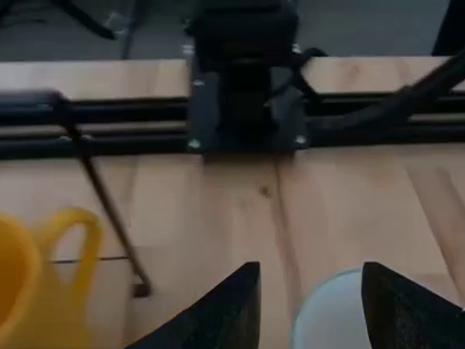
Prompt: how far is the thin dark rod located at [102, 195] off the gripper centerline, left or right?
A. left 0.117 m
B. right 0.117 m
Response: A.

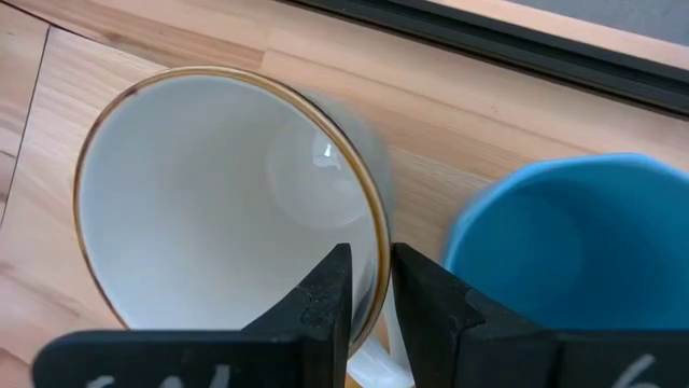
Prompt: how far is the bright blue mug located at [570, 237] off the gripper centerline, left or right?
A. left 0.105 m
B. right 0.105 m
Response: B.

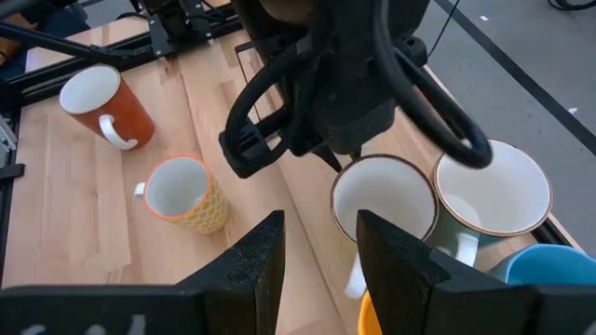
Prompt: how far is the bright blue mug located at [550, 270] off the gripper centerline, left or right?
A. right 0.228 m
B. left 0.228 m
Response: A.

